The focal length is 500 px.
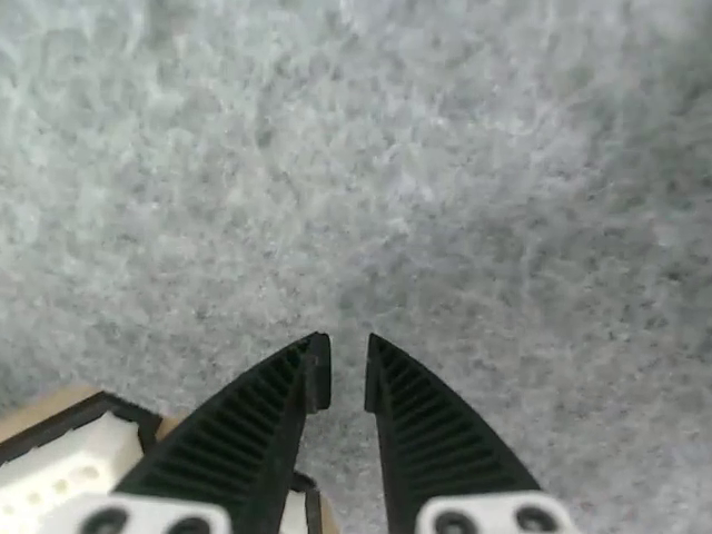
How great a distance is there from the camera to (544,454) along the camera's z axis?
0.152 m

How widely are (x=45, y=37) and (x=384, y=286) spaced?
9.2 centimetres

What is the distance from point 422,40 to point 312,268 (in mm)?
58

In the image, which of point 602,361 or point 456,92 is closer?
point 456,92

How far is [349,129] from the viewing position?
110mm

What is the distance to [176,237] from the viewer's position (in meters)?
0.123

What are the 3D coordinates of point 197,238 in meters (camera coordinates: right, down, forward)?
(-0.041, -0.007, 0.123)

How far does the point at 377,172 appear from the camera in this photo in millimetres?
114

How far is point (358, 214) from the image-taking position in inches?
4.68

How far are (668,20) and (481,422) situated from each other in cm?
8.6

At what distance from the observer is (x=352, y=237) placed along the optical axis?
0.122 m

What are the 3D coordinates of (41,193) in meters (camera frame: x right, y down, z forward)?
(-0.077, -0.018, 0.119)

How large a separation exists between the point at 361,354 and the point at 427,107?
0.067 metres

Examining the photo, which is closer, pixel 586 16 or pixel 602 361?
pixel 586 16

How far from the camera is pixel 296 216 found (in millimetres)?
120

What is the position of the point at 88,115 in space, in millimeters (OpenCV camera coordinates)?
(-61, -34, 111)

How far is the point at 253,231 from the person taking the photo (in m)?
0.122

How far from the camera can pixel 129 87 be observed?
108 mm

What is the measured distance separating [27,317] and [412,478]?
115 millimetres

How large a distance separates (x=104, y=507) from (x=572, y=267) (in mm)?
108

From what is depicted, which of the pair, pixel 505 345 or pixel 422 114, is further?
pixel 505 345
